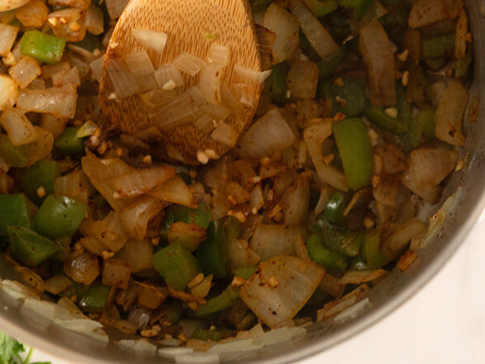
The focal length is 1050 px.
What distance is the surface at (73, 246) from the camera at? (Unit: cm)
39.6 cm
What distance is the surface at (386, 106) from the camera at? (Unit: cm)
41.3 cm
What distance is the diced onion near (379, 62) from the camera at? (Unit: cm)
41.2 cm
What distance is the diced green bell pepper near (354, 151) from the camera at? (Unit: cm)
40.3 cm
